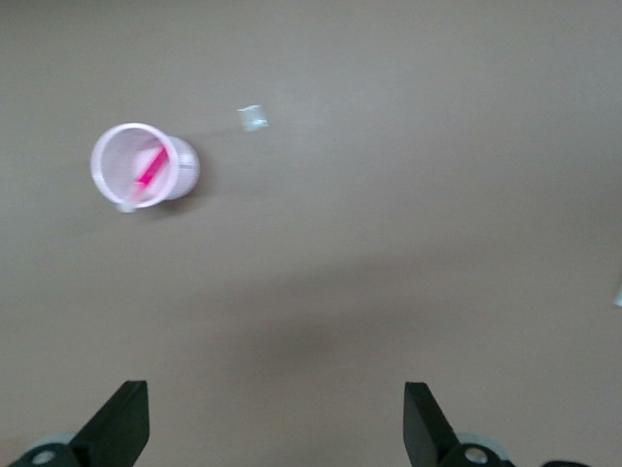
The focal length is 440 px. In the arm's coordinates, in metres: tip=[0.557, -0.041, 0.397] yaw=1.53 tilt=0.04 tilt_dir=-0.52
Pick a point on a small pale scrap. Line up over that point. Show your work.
Small pale scrap: pixel (253, 117)
Where the gripper would land: (304, 236)
Gap right in the image ≈ -0.061 m
Gap up in the image ≈ 0.153 m
Image right, in the arm's axes = (cos(yaw), sin(yaw)) = (cos(1.53), sin(1.53)) = (0.041, 0.999)
Image up, in the arm's axes = (-sin(yaw), cos(yaw)) = (-0.999, 0.041)
Move = gap right × image right + gap up × image up = -0.061 × (0.041, 0.999) + 0.153 × (-0.999, 0.041) = (-0.155, -0.055) m
New position = tip + move = (0.557, -0.041) + (-0.155, -0.055) = (0.402, -0.096) m
Length of the move = √((-0.155)² + (-0.055)²) = 0.164 m
Lined up already (within 0.02 m)? 0.164 ≥ 0.02, so no
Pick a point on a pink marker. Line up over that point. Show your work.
Pink marker: pixel (143, 180)
Where the gripper would land: (304, 236)
Gap right in the image ≈ -0.176 m
Gap up in the image ≈ 0.077 m
Image right, in the arm's axes = (cos(yaw), sin(yaw)) = (cos(1.53), sin(1.53)) = (0.041, 0.999)
Image up, in the arm's axes = (-sin(yaw), cos(yaw)) = (-0.999, 0.041)
Move = gap right × image right + gap up × image up = -0.176 × (0.041, 0.999) + 0.077 × (-0.999, 0.041) = (-0.084, -0.173) m
New position = tip + move = (0.557, -0.041) + (-0.084, -0.173) = (0.473, -0.214) m
Length of the move = √((-0.084)² + (-0.173)²) = 0.192 m
Lined up already (within 0.02 m)? 0.192 ≥ 0.02, so no
